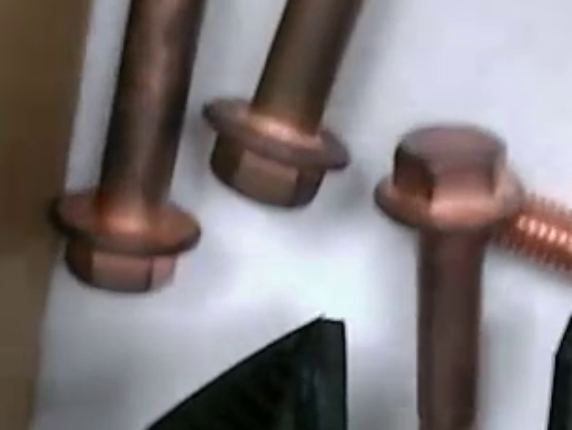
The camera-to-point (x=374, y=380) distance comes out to 14 centimeters.
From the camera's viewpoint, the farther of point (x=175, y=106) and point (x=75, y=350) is point (x=75, y=350).
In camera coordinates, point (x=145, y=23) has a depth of 12 centimeters.
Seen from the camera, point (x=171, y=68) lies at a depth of 12 centimeters.
